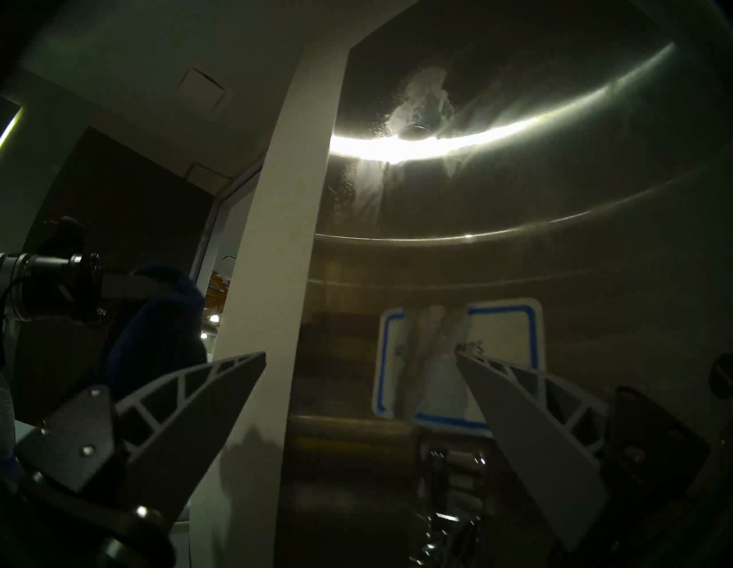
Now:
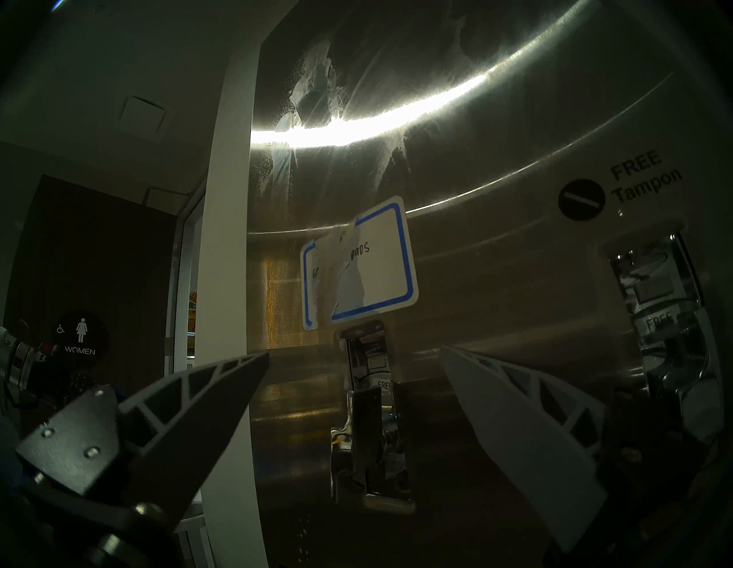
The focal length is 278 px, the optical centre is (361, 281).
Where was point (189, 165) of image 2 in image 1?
[238, 150]
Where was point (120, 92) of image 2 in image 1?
[183, 62]
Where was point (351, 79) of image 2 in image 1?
[475, 125]
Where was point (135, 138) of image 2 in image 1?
[189, 112]
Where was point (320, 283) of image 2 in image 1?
[405, 366]
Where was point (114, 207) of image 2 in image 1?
[155, 174]
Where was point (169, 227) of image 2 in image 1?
[206, 206]
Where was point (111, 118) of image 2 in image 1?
[169, 87]
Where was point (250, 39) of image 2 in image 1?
[329, 39]
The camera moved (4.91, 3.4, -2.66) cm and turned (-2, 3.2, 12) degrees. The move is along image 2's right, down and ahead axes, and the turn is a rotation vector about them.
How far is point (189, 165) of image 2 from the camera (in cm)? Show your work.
In image 1: (238, 150)
Lens distortion: too large to triangulate
Depth ≈ 171.9 cm
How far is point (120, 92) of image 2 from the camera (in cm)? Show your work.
In image 1: (183, 62)
Lens distortion: too large to triangulate
Depth ≈ 116.3 cm
